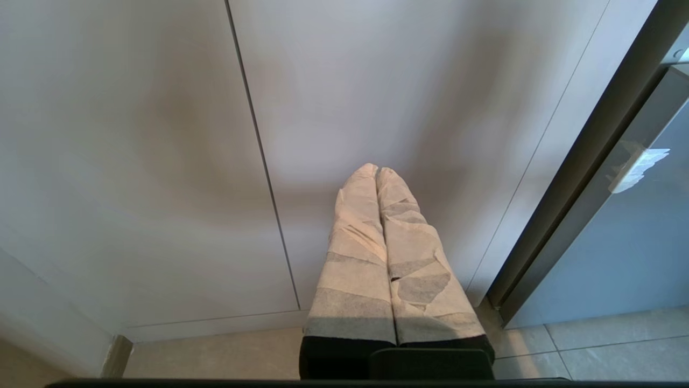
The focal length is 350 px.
Q: how far is it the point at x=135, y=77 to the point at x=56, y=294
Use centimetres.
A: ~57.5 centimetres
Q: The point at x=139, y=241 — depth, in centimetres?
A: ~64.4 centimetres
Q: Measure how far the point at x=229, y=226 and the point at x=139, y=241 are from each other. Use centimetres.
A: ~16.4 centimetres
Q: Is the point at x=135, y=77 further back in the scene than the point at x=229, y=226? (Y/N)
A: N
Q: The point at x=56, y=294 or the point at x=610, y=165: which one is nearer the camera?
A: the point at x=610, y=165
Q: What's the camera's distance to the point at x=87, y=285, in centimetres?
A: ~72.8 centimetres
Q: Report the depth value at the point at x=444, y=87. Use centimetres.
A: ~48.9 centimetres
